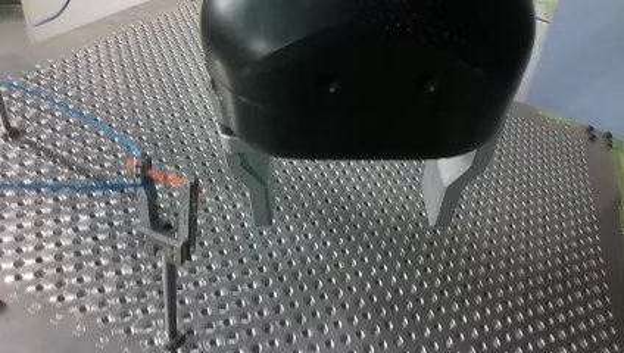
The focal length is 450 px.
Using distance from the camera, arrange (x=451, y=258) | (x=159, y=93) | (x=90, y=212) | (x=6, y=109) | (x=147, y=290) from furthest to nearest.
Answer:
(x=159, y=93) → (x=6, y=109) → (x=451, y=258) → (x=90, y=212) → (x=147, y=290)

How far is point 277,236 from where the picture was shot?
434 mm

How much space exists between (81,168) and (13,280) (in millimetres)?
139

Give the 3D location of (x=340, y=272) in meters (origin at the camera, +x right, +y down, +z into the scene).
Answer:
(0.022, 0.077, 0.415)

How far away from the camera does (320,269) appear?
414 millimetres

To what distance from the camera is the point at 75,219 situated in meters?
0.402

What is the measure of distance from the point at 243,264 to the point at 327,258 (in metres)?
0.080

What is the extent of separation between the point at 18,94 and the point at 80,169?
0.518 ft

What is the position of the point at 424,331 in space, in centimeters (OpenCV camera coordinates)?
(9.3, 12.3, 38.9)

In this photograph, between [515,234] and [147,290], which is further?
[515,234]

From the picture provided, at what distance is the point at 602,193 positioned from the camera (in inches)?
23.89

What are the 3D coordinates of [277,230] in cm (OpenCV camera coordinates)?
(-3.9, 3.9, 44.3)

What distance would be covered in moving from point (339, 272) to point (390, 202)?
0.420ft

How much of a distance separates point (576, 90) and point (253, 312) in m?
0.887

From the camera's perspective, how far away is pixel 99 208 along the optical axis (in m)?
0.418

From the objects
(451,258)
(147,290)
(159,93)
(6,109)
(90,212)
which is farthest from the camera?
(159,93)

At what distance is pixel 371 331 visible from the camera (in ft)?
1.236

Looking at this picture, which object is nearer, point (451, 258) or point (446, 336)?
point (446, 336)

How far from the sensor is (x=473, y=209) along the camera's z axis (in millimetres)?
526

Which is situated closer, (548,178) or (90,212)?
(90,212)

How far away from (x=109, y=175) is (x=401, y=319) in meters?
0.315

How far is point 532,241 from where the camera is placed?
1.645ft

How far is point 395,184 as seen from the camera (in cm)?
53.2
